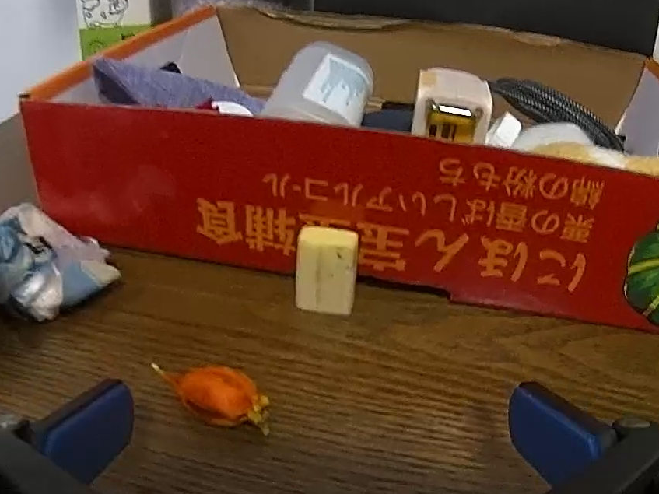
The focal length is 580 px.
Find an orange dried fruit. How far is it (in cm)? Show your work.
Pixel: (217, 390)
Edges: (205, 422), (213, 364)
Span in pixels = sqrt((213 - 205)^2 + (422 - 364)^2) = 59 px
Physical span: about 1.9 cm
Depth = focal length * physical span / span in pixels = 580 * 1.9 / 59 = 18.7 cm
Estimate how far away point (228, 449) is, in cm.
16.9
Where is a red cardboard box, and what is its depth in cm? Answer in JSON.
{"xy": [399, 224], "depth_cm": 21.3}
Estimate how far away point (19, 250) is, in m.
0.218
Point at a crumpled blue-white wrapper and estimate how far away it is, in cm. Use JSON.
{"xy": [40, 264], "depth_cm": 21.3}
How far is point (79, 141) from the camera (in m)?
0.225
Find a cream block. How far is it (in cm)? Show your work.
Pixel: (324, 270)
Edges: (295, 267), (357, 273)
Span in pixels = sqrt((357 - 295)^2 + (273 - 267)^2) = 62 px
Physical span: about 2.3 cm
Depth = focal length * physical span / span in pixels = 580 * 2.3 / 62 = 21.5 cm
